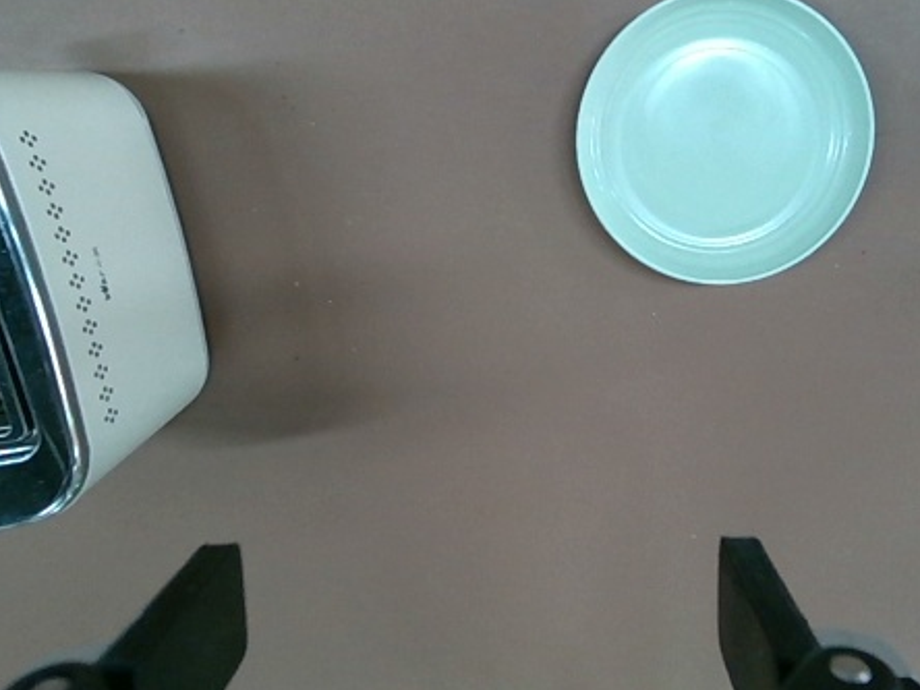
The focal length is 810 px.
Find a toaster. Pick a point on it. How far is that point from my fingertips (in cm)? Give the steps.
Where the fingertips would meet: pixel (486, 559), depth ≈ 16.4 cm
Toaster: pixel (36, 328), depth ≈ 40.8 cm
Ahead = object depth − fingertip depth = 40.8 − 16.4 = 24.4 cm
Right of the fingertips ≈ -24.6 cm
Down from the fingertips ≈ -2.5 cm
Distance = √(ahead² + right² + down²) = √(24.4² + (-24.6)² + (-2.5)²) = 34.7 cm
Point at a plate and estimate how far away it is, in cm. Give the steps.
Position in the image: (726, 123)
Opposite edges: (577, 134), (873, 134)
Size in pixels = 873 − 577 = 296 px
True size ≈ 19.9 cm
Depth = focal length × true size / size in pixels = 810 × 19.9 / 296 = 54.5 cm
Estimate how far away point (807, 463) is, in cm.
60.4
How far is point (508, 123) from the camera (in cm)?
55.9
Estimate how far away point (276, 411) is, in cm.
60.5
